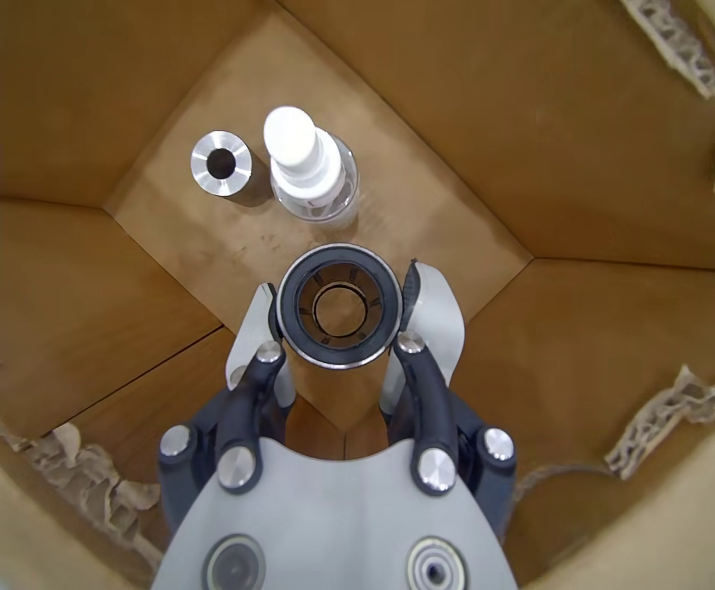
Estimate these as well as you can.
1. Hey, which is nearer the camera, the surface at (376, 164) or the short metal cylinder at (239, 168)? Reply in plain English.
The short metal cylinder at (239, 168), I think.
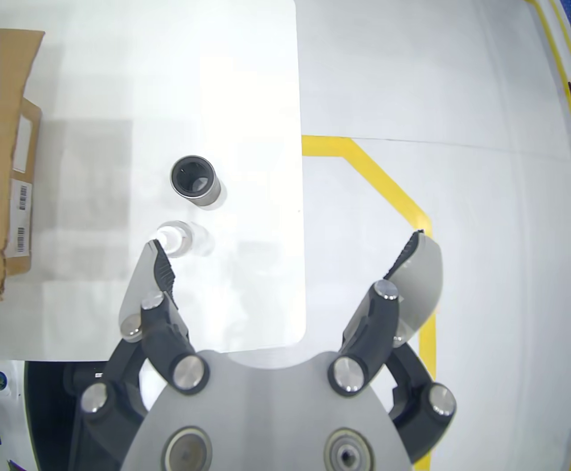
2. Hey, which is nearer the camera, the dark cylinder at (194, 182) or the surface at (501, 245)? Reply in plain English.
The dark cylinder at (194, 182), I think.
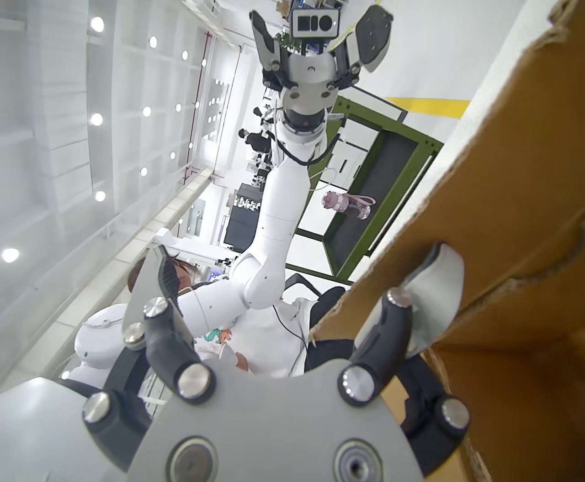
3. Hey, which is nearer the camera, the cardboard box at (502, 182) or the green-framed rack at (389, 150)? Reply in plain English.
The cardboard box, I think.
